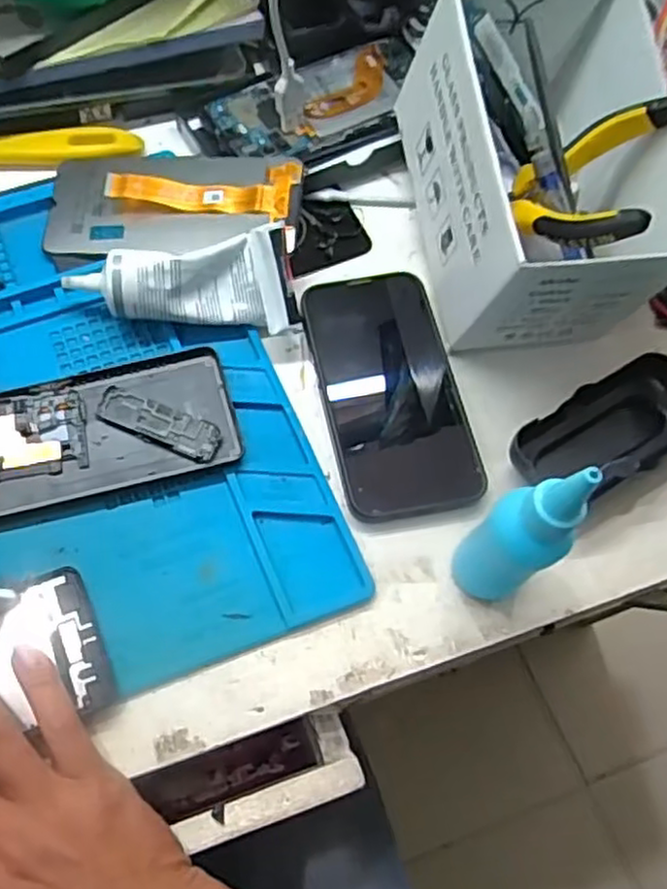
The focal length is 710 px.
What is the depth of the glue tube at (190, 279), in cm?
40.7
